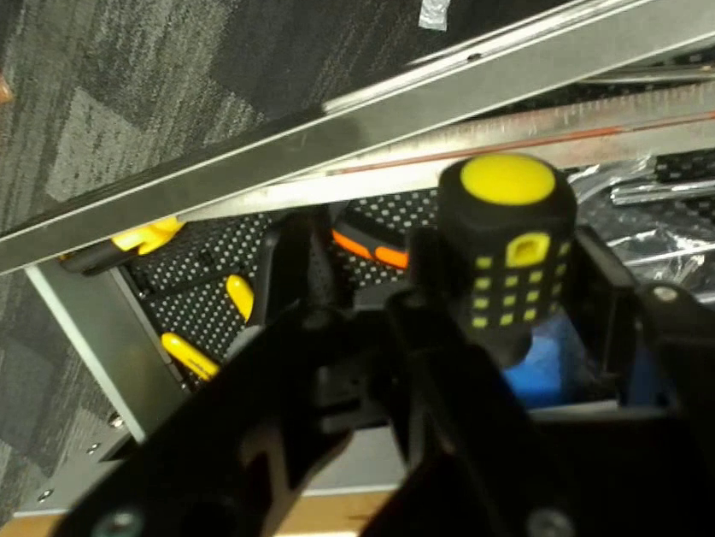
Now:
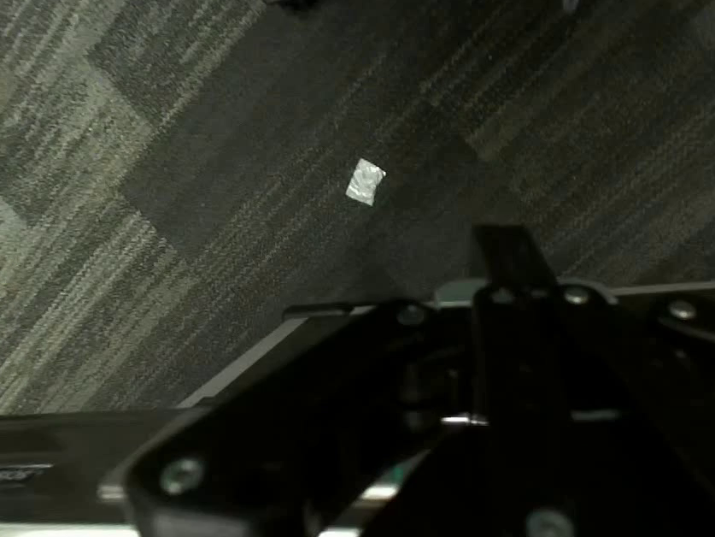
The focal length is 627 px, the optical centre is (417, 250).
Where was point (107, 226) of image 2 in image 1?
[208, 113]
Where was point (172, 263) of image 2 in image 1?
hidden
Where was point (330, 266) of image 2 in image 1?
hidden
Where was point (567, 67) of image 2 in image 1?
out of view
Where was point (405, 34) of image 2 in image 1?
out of view
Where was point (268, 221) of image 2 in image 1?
[351, 71]
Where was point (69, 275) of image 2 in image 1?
hidden
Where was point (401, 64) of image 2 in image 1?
out of view
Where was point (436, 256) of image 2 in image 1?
hidden
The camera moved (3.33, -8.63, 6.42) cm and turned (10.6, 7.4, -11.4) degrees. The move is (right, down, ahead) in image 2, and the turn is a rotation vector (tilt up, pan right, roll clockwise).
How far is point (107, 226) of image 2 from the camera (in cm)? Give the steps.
Same point in image 1: (208, 113)
Lens distortion: small
Corrected for the turn = (208, 113) rotated by (-10.6, -7.4, 11.4) degrees = (143, 180)
Disparity in y = 180 − 226 = -46 px
Pixels from centre = 180 − 250 = -70 px
Depth = (focal length × move down − pixels from centre × move ahead) ÷ disparity = (627 × (-8.63) − (-70) × 6.42) ÷ (-46) = (-5411.01 − (-449.4)) ÷ (-46) = -4961.61 ÷ (-46) = 107.9 cm
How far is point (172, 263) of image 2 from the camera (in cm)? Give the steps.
Same point in image 1: hidden, so can't triangulate
Estimated depth ≈ 106.2 cm
